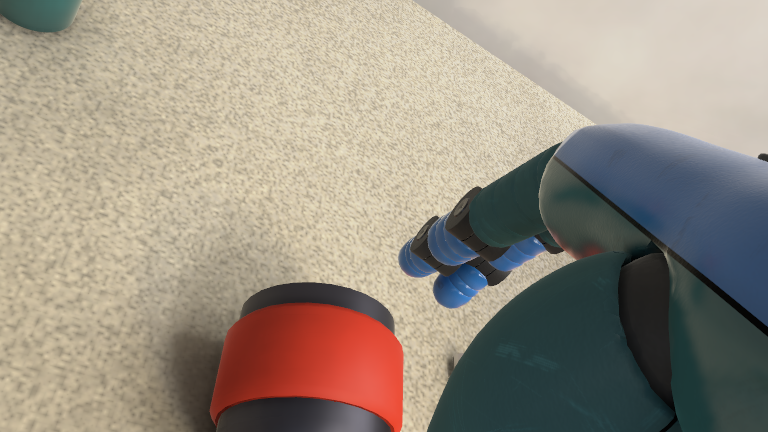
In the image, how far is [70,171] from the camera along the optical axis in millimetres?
413

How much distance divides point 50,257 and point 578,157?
355 mm

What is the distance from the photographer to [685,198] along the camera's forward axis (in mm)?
84

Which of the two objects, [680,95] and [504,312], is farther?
[680,95]

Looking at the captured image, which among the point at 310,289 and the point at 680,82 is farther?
the point at 680,82

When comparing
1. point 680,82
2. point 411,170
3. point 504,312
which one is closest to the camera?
point 504,312

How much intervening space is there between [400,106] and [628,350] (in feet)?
2.046

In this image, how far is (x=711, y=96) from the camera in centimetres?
101.3

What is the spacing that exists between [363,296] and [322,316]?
0.035m

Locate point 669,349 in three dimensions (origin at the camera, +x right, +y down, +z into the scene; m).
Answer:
(0.035, 0.017, 0.076)

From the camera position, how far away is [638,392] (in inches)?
3.05

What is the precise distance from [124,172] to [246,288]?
0.119 metres

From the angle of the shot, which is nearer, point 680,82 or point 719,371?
point 719,371

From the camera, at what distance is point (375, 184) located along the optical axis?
0.593m

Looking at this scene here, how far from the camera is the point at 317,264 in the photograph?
19.66 inches

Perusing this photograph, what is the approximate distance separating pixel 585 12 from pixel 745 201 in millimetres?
912

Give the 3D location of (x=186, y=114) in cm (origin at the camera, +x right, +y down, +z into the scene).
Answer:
(-16.0, -8.2, 49.7)

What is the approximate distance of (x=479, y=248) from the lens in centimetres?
17.3

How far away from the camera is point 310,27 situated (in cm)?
66.0

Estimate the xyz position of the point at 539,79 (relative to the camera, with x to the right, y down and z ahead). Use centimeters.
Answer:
(25.2, -22.1, 99.8)

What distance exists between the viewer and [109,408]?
35.3 centimetres

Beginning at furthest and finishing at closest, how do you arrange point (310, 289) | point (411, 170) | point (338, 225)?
point (411, 170), point (338, 225), point (310, 289)

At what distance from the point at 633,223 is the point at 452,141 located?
24.78 inches
